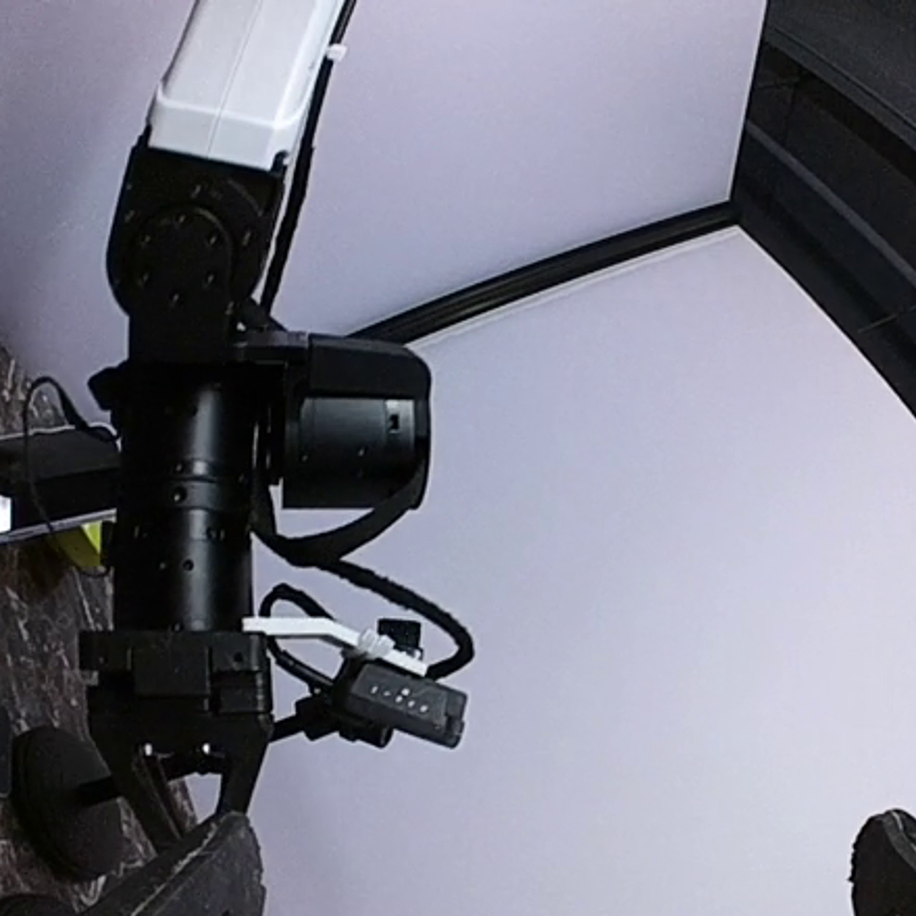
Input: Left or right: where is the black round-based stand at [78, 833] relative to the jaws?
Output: left
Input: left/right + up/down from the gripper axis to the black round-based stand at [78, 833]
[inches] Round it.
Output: left by 12, down by 10
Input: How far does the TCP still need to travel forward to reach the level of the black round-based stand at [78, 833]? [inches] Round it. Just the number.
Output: 7
